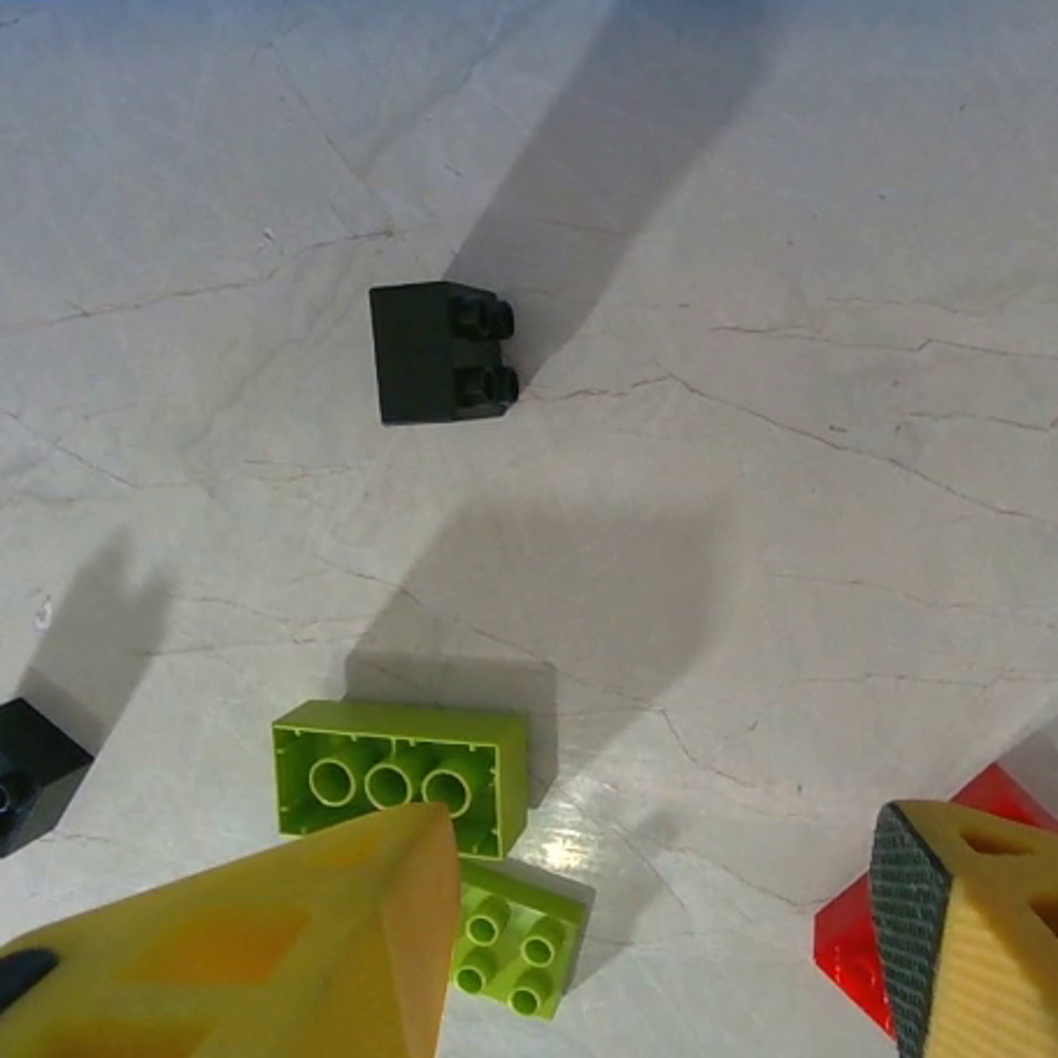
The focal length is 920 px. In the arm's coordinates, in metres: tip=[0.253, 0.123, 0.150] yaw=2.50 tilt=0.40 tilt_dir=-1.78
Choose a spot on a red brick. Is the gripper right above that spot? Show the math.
Red brick: pixel (854, 942)
Going straight down, the gripper lands at: (759, 593)
Gap right in the image ≈ 0.025 m
Gap up in the image ≈ -0.081 m
Image right, in the arm's axes = (cos(yaw), sin(yaw)) = (cos(2.50), sin(2.50)) = (-0.801, 0.598)
Image up, in the arm's axes = (-sin(yaw), cos(yaw)) = (-0.598, -0.801)
Move = gap right × image right + gap up × image up = 0.025 × (-0.801, 0.598) + (-0.081) × (-0.598, -0.801) = (0.028, 0.080) m
Goal = tip + move = (0.253, 0.123) + (0.028, 0.080) = (0.281, 0.203) m
Distance to move = √(0.028² + 0.080²) = 0.085 m
Lined up (within 0.02 m)? 0.085 ≥ 0.02, so no
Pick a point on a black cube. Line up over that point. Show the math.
Black cube: pixel (442, 352)
Going straight down, the gripper lands at: (759, 593)
Gap right in the image ≈ -0.068 m
Gap up in the image ≈ 0.059 m
Image right, in the arm's axes = (cos(yaw), sin(yaw)) = (cos(2.50), sin(2.50)) = (-0.801, 0.598)
Image up, in the arm's axes = (-sin(yaw), cos(yaw)) = (-0.598, -0.801)
Move = gap right × image right + gap up × image up = -0.068 × (-0.801, 0.598) + 0.059 × (-0.598, -0.801) = (0.019, -0.088) m
Goal = tip + move = (0.253, 0.123) + (0.019, -0.088) = (0.272, 0.035) m
Distance to move = √(0.019² + (-0.088)²) = 0.090 m
Already lined up (within 0.02 m)? 0.090 ≥ 0.02, so no
